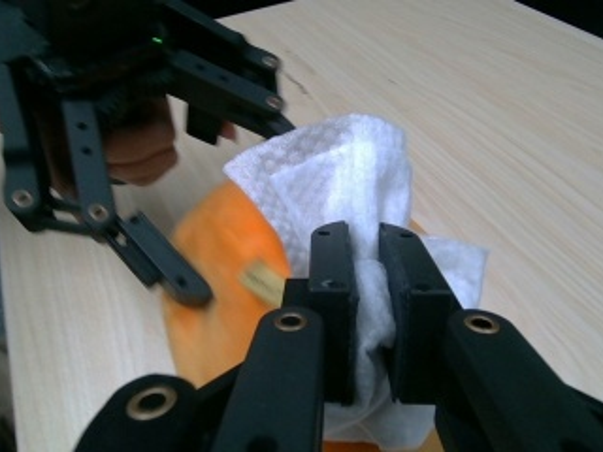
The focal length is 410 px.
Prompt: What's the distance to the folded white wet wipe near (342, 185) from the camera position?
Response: The folded white wet wipe near (342, 185) has a depth from the camera of 12.1 centimetres.

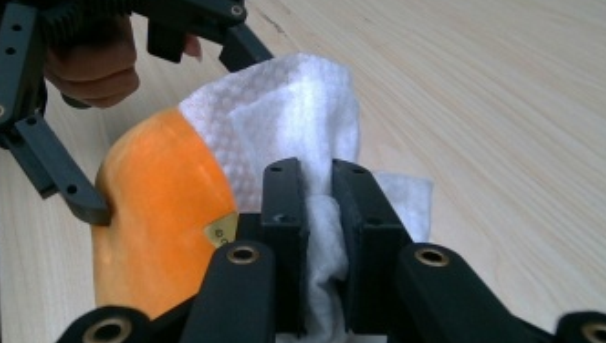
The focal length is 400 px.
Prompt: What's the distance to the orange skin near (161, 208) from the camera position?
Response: The orange skin near (161, 208) has a depth from the camera of 10.7 centimetres.

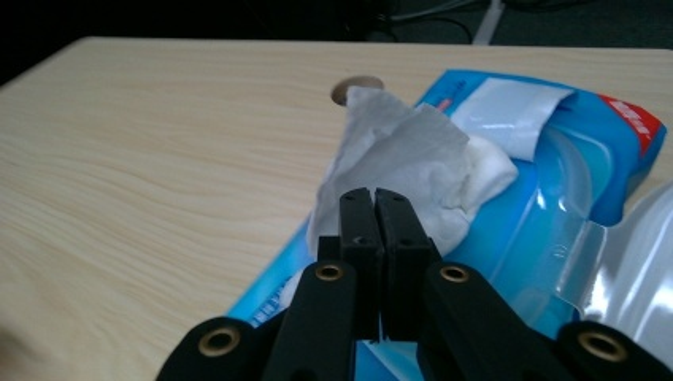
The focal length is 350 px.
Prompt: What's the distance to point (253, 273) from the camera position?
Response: Point (253, 273) has a depth from the camera of 21.5 centimetres.

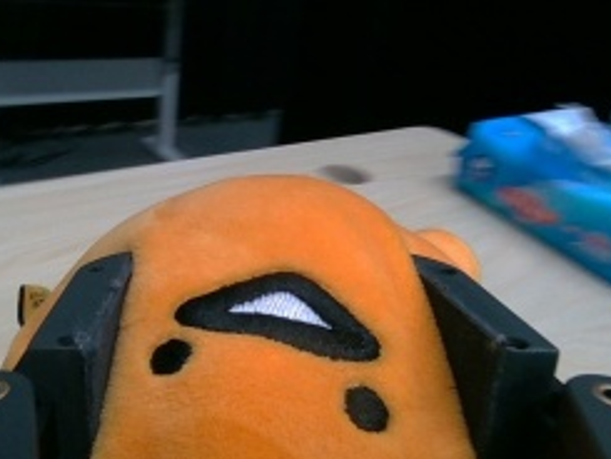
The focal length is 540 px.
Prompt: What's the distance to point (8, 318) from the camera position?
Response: Point (8, 318) has a depth from the camera of 28.2 centimetres.

